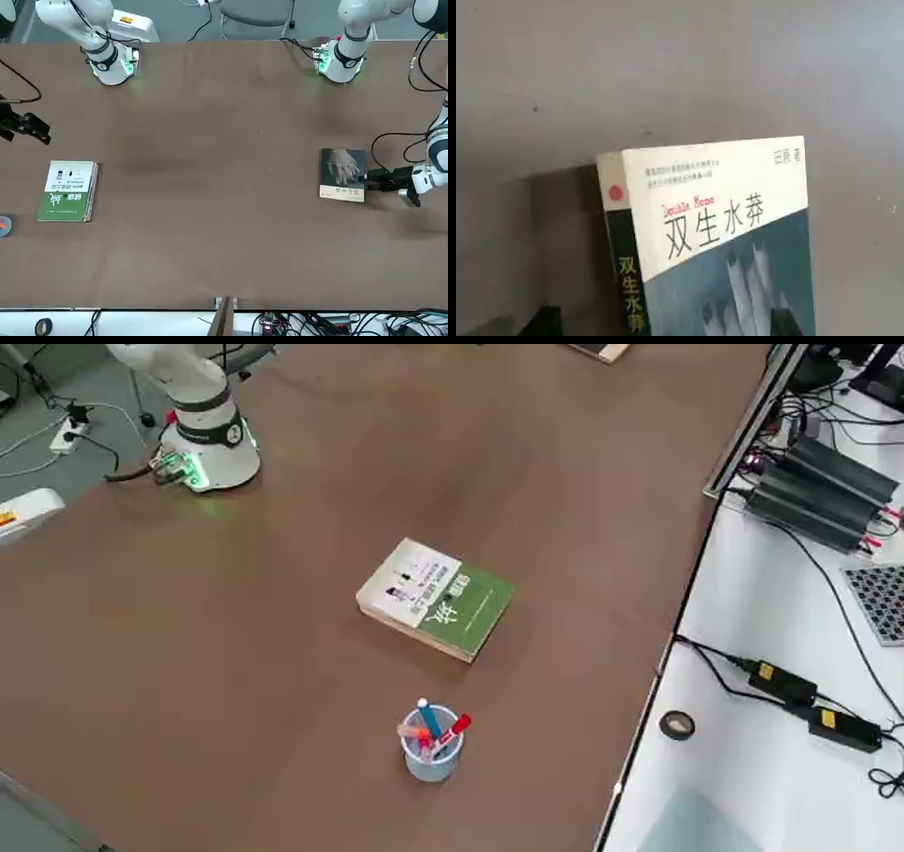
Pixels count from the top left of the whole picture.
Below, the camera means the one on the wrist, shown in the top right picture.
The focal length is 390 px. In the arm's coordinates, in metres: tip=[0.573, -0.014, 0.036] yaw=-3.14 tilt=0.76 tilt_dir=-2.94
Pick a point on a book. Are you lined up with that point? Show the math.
Book: at (713, 245)
Spot straight below the gripper: (667, 317)
Gap right in the image: about 0.036 m
Gap up in the image: about 0.024 m
Image right, in the arm's axes = (cos(yaw), sin(yaw)) = (cos(-3.14), sin(-3.14)) = (-1.000, -0.002)
Image up, in the arm's axes = (-sin(yaw), cos(yaw)) = (0.002, -1.000)
Move = gap right * image right + gap up * image up = 0.036 * (-1.000, -0.002) + 0.024 * (0.002, -1.000) = (-0.036, -0.024) m
Target = tip + move = (0.573, -0.014) + (-0.036, -0.024) = (0.537, -0.038) m
Length of the move = sqrt((-0.036)^2 + (-0.024)^2) = 0.043 m
Lined up (within 0.02 m)? 0.043 >= 0.02, so no
